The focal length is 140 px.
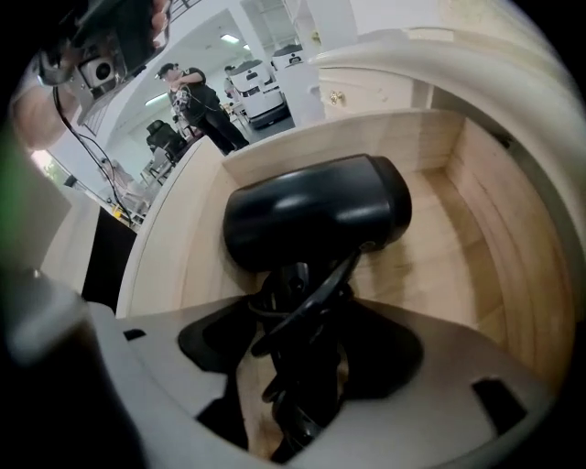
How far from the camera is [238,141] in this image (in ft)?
4.970

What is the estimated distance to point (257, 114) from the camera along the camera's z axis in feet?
5.324

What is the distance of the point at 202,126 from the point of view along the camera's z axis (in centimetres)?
126.1
